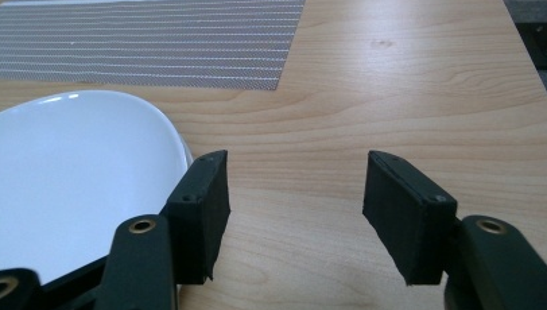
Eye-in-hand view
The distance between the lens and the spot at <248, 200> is 16.8 cm.
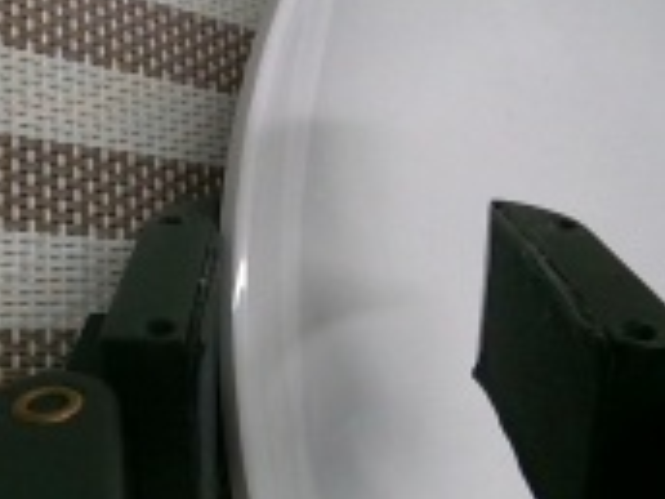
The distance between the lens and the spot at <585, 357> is 7.3 cm.
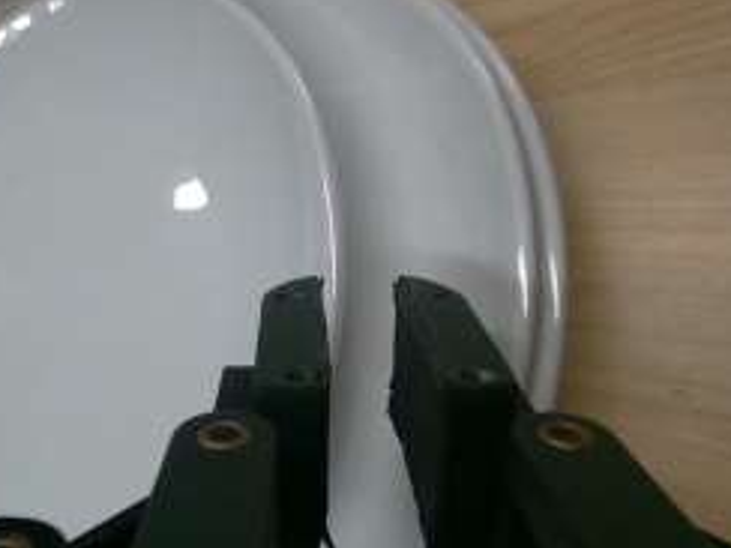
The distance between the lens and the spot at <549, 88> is 14.4 cm.
